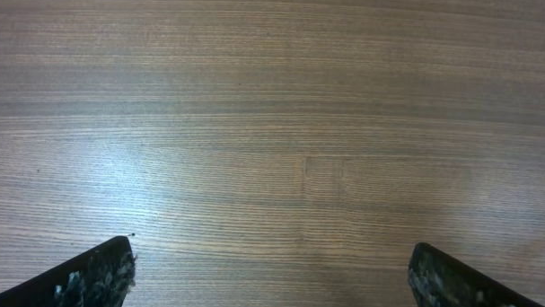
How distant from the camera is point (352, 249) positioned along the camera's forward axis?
272 millimetres

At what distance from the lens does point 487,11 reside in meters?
0.344

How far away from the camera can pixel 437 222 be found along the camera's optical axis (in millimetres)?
280

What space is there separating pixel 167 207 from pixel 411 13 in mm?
348

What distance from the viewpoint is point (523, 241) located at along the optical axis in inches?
10.92

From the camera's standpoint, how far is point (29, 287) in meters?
0.061

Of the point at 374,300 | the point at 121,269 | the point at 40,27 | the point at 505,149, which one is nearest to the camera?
the point at 121,269

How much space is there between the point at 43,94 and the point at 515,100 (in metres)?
0.509

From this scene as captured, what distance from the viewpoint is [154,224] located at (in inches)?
10.75

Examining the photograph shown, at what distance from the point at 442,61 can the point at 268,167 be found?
232 millimetres

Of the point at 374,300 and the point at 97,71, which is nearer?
the point at 374,300

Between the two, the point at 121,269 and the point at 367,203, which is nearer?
the point at 121,269

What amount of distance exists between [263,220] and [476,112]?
10.07 inches

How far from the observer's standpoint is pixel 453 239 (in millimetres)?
276

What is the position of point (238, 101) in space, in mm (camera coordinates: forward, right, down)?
(306, -36, -54)

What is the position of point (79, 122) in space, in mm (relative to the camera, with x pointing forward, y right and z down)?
(297, -197, -32)

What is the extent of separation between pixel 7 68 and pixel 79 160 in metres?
0.136

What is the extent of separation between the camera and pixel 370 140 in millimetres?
299

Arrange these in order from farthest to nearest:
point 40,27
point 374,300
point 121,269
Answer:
1. point 40,27
2. point 374,300
3. point 121,269

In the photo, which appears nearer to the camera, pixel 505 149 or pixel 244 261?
pixel 244 261

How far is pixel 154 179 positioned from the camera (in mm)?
284

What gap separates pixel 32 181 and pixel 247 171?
20.7 centimetres

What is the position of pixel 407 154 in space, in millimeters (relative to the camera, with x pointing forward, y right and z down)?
(297, 138, 1)
